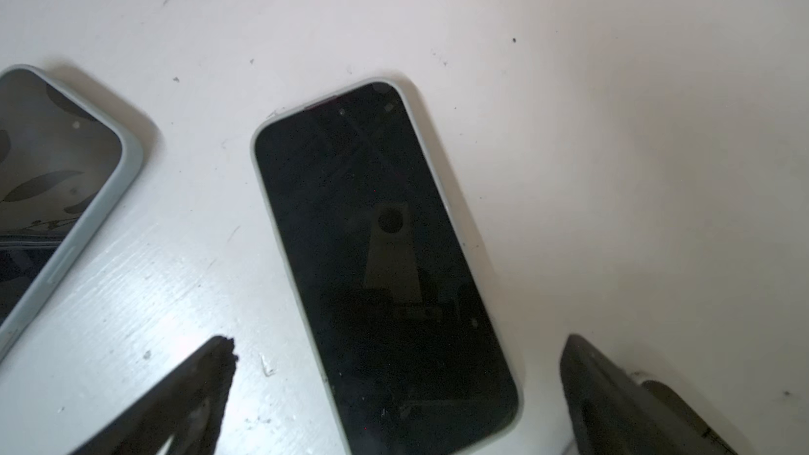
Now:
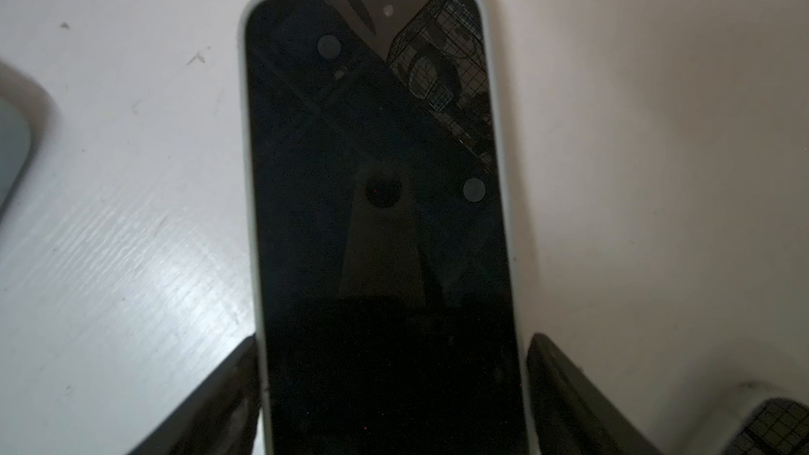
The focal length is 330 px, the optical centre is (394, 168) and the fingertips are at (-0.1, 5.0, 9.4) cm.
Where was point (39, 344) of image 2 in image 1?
[127, 316]
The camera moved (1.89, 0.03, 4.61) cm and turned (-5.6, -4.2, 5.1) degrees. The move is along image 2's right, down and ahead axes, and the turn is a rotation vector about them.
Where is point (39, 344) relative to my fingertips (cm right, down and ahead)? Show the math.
In image 1: (127, 316)
Lens distortion: small
Without the rotation = (127, 316) rotated by (5.6, 4.2, -5.1) degrees = (185, 292)
Parallax in x = 185 - 39 = 146 px
Pixels from centre = 185 - 394 = -209 px
Depth = (focal length · move right - pixels from centre · move ahead) / parallax = (330 · 1.89 - (-209) · 4.61) / 146 = (623.7 - (-963.49)) / 146 = 1587.19 / 146 = 10.9 cm
Right of the camera ≈ -11.8 cm
Down from the camera ≈ 5.5 cm
Offset = (right, down, depth) - fingertips = (-11.8, 5.5, 10.9) - (-0.1, 5.0, 9.4) = (-11.7, 0.5, 1.5) cm
Between the fingers? no
